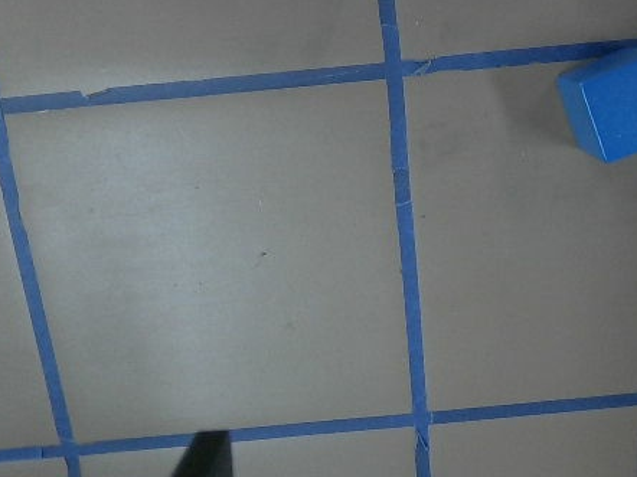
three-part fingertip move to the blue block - right: 120 millimeters, up: 84 millimeters and forward: 217 millimeters
